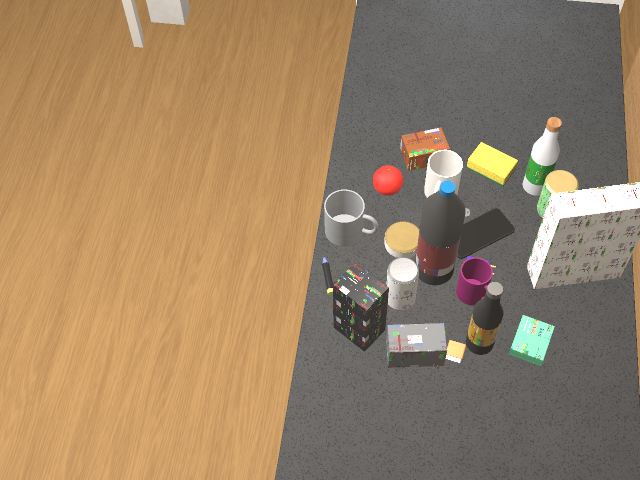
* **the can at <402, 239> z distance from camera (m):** 2.03
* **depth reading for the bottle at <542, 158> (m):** 2.02
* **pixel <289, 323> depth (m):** 2.90
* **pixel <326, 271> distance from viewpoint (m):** 2.01
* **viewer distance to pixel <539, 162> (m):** 2.03
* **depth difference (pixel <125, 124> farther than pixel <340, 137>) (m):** 1.12
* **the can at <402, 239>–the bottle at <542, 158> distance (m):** 0.36
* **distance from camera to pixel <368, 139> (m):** 2.24
